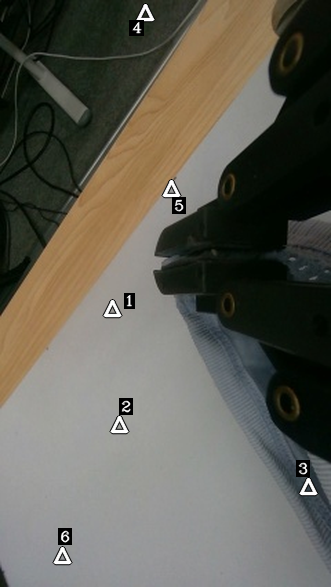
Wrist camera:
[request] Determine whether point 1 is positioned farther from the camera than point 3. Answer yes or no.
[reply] yes
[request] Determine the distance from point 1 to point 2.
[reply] 0.097 m
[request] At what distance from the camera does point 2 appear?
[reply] 0.249 m
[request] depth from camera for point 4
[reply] 1.085 m
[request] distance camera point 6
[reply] 0.267 m
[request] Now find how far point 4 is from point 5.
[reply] 1.270 m
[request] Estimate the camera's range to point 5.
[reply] 0.239 m
